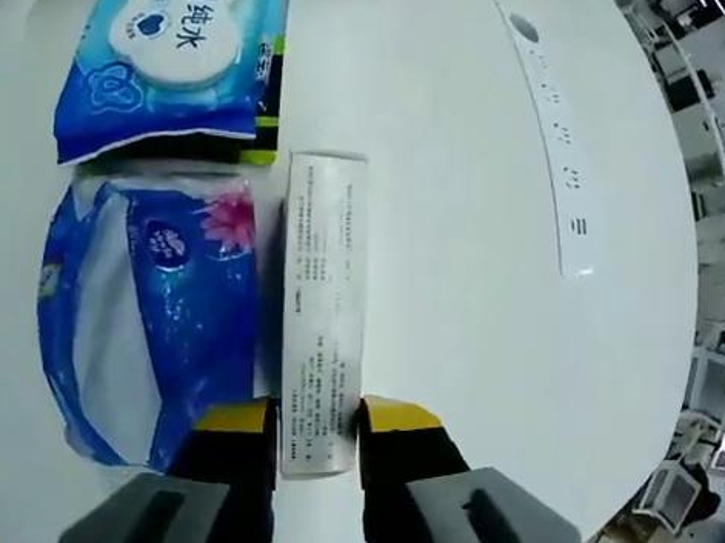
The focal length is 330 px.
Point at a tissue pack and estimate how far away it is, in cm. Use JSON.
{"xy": [183, 28], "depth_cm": 12.4}
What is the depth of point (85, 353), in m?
0.09
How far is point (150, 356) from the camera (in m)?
0.10
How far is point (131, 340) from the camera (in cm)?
9.7
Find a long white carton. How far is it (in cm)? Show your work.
Location: (327, 185)
Endpoints: (283, 313), (363, 315)
Size in the image = √((363 − 283)² + (315 − 313)²) = 80 px
True size ≈ 2.7 cm
Distance = focal length × true size ÷ size in the image = 330 × 2.7 ÷ 80 = 11.1 cm
